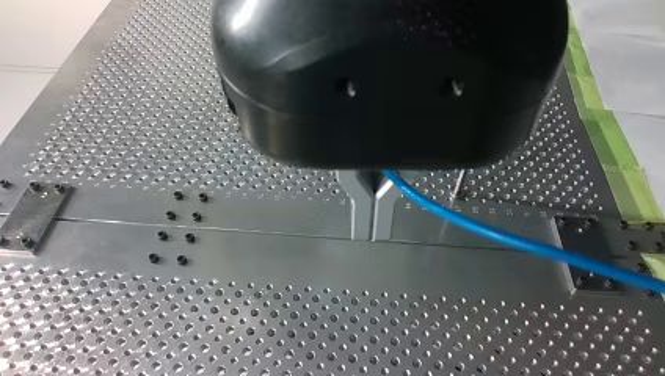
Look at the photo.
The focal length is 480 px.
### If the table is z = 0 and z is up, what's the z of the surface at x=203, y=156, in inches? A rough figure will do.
0

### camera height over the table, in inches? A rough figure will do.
17

